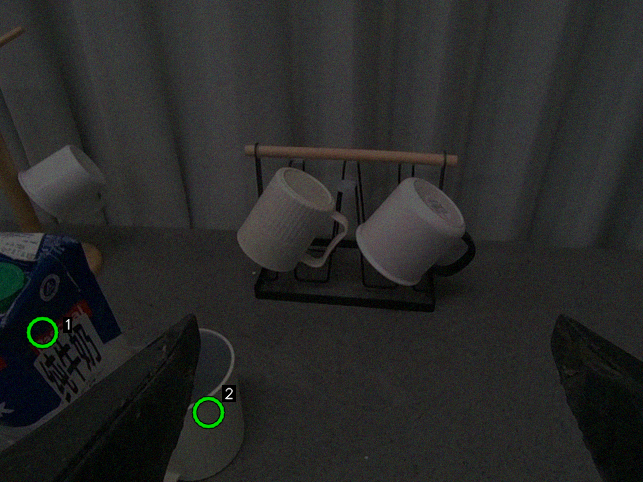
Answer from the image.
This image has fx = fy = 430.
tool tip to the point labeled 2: 251 mm
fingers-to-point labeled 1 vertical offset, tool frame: Down: 85 mm
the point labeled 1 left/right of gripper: Left
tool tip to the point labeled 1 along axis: 86 mm
